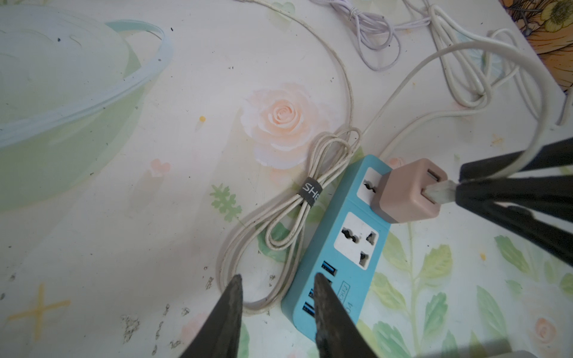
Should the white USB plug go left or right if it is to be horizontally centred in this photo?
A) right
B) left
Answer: B
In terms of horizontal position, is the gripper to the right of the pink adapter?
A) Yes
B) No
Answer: B
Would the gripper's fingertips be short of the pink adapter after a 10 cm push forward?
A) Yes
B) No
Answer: B
